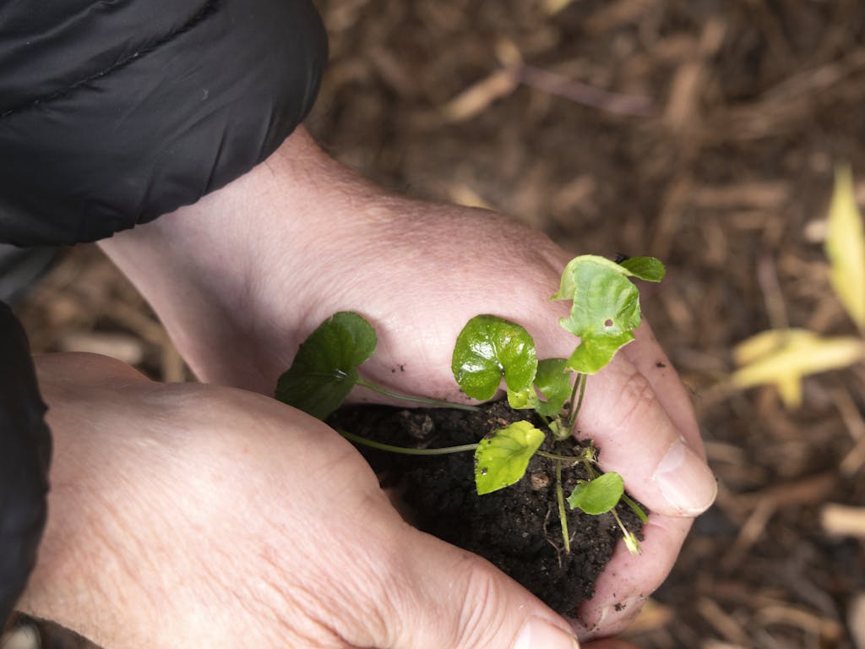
Between the wood chip near (481, 96) and the clump of dark soil, the one lying at greater depth is the wood chip.
The distance from the camera to the green stalk near (404, 449) is 0.34 meters.
Measured in 3D, the distance from the green stalk near (404, 449) to the clump of dark soil near (495, 513) is 0.03 meters.
The real-world distance between the wood chip near (481, 96) and the seedling near (517, 372) is approximately 0.28 meters.
The estimated depth of the seedling from the camera is 0.33 meters.
In terms of distance to the camera, between the point at (342, 234) and the point at (356, 139) the larger belongs to the point at (356, 139).
Seen from the camera, the point at (367, 414) lies at a depth of 0.37 meters.
The depth of the point at (22, 201) is 0.34 meters.
